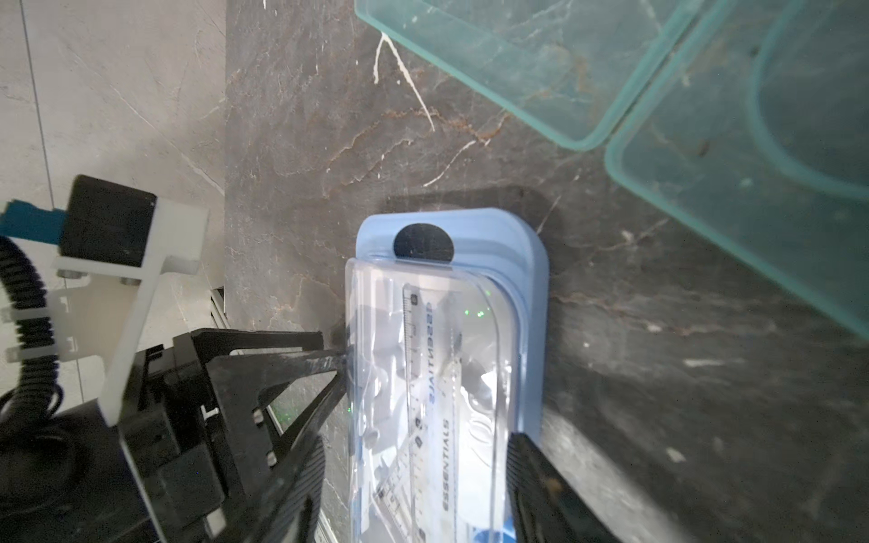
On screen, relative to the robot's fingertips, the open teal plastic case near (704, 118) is higher.
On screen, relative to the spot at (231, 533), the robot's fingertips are higher.
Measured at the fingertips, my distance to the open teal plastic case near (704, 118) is 112 millimetres.
